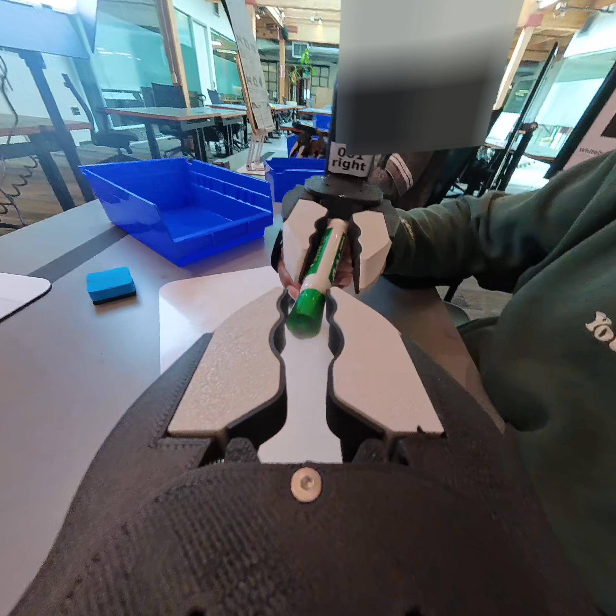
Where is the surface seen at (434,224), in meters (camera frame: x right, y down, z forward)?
(0.179, -0.118, 0.367)

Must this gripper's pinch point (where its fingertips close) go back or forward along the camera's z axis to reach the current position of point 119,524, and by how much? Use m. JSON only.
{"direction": "back", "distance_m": 0.100}

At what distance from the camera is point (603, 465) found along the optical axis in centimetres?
16.9

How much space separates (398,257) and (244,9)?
1.24 meters

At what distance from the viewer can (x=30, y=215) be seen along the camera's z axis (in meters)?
2.20

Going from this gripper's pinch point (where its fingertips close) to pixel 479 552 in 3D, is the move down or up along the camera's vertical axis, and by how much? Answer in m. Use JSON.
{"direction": "down", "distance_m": 0.048}

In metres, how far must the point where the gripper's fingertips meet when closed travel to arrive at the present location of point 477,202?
0.36

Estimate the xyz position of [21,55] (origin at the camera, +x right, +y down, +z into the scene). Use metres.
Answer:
(-0.597, -0.524, 0.538)

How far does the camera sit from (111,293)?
33.7cm

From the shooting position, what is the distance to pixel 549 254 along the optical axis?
285mm

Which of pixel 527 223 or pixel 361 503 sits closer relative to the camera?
pixel 361 503

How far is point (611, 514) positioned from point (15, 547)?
0.36 meters

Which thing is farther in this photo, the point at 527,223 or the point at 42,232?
the point at 42,232

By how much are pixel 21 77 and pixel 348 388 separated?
20.904 ft

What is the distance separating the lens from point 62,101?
13.371 feet

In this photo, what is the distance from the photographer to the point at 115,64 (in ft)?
14.87

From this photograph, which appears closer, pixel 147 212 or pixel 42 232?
pixel 147 212

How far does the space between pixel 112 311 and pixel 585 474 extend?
1.545ft

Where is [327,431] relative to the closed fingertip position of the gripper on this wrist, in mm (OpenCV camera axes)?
(17, 116, 80)

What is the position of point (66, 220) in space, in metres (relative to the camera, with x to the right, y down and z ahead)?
(-0.490, -0.177, 0.525)

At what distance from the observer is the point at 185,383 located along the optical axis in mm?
75

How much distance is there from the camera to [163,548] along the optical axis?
0.04 m

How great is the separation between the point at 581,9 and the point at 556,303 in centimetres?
789.5

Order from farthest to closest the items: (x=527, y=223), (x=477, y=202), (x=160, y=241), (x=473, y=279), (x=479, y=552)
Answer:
(x=473, y=279), (x=160, y=241), (x=477, y=202), (x=527, y=223), (x=479, y=552)

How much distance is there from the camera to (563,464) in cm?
18.5

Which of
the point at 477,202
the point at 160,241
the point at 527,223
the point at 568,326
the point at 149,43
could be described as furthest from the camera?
the point at 149,43

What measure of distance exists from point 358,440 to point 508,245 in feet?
1.26
